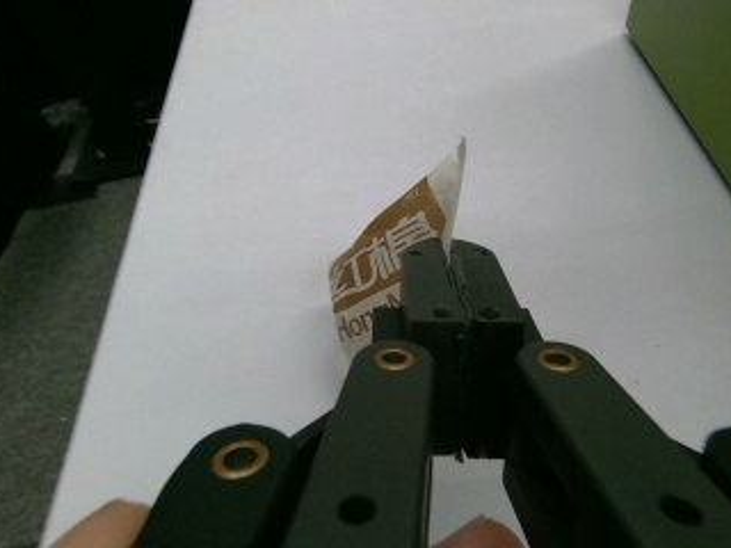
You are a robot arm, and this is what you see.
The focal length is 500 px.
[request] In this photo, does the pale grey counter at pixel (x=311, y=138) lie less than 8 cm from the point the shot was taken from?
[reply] no
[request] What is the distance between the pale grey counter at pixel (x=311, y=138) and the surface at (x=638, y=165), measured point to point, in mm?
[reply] 125 mm
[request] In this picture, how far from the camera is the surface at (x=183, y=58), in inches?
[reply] 10 in
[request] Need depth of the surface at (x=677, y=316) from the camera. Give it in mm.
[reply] 133 mm
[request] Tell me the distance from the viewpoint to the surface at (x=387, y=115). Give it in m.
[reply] 0.21 m
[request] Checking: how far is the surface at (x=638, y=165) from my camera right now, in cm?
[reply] 17 cm
